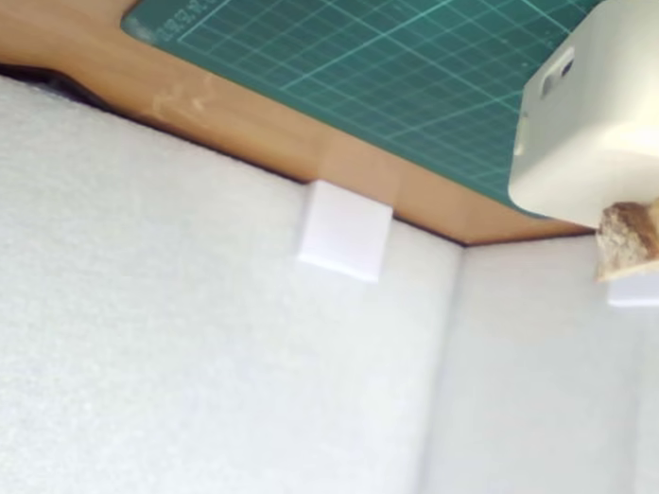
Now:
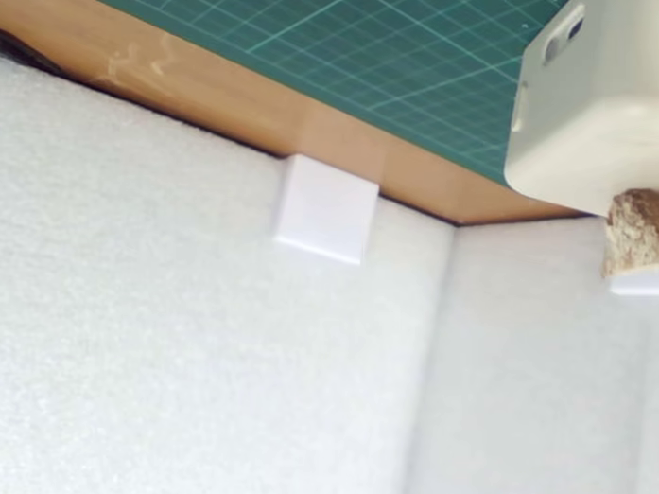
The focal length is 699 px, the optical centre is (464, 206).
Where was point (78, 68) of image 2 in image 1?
[125, 104]
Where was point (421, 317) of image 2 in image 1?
[432, 332]
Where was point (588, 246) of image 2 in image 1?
[586, 261]
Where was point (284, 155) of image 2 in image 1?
[306, 181]
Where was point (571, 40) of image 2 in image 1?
[564, 76]
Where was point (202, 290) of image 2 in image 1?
[232, 304]
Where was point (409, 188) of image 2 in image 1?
[421, 211]
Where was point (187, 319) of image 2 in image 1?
[219, 331]
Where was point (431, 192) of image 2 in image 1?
[441, 214]
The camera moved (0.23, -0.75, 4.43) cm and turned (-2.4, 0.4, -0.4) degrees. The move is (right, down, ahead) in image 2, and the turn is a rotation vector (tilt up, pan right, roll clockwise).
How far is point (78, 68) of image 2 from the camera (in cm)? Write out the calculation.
Match in image 1: (125, 104)
Lens distortion: small
Without the rotation = (125, 104) rotated by (2.4, -0.4, 0.4) degrees = (117, 71)
Parallax in x = 117 - 78 = 39 px
Pixels from centre = 117 - 464 = -347 px
Depth = (focal length × move right - pixels from centre × move ahead) / parallax = (699 × 0.23 - (-347) × 4.43) / 39 = (160.77 - (-1537.21)) / 39 = 1697.98 / 39 = 43.5 cm
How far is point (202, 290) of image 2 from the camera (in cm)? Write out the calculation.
Match in image 1: (232, 304)
Lens distortion: small
Without the rotation = (232, 304) rotated by (2.4, -0.4, 0.4) degrees = (227, 273)
Parallax in x = 227 - 202 = 25 px
Pixels from centre = 227 - 464 = -237 px
Depth = (focal length × move right - pixels from centre × move ahead) / parallax = (699 × 0.23 - (-237) × 4.43) / 25 = (160.77 - (-1049.91)) / 25 = 1210.68 / 25 = 48.4 cm
